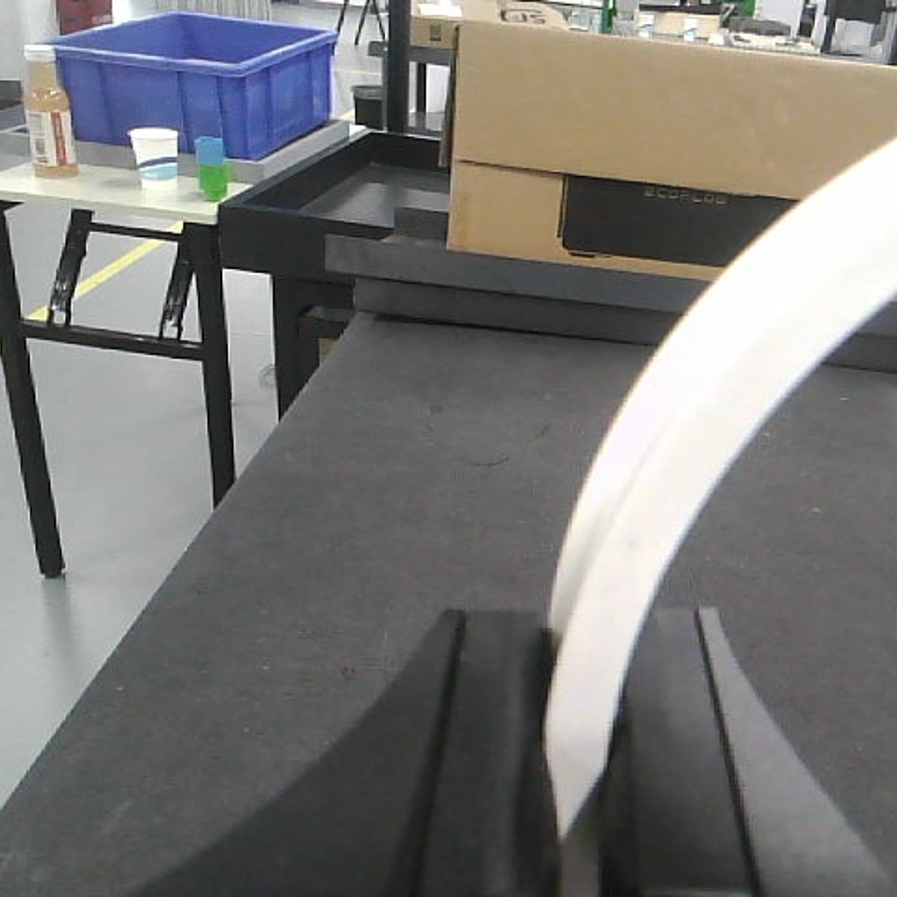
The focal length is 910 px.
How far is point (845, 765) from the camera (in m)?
0.483
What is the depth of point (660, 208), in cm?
92.0
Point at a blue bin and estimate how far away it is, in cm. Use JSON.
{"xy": [243, 83], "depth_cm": 146.4}
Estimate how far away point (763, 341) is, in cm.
8.2
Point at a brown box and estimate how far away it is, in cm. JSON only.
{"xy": [630, 154], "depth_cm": 89.9}
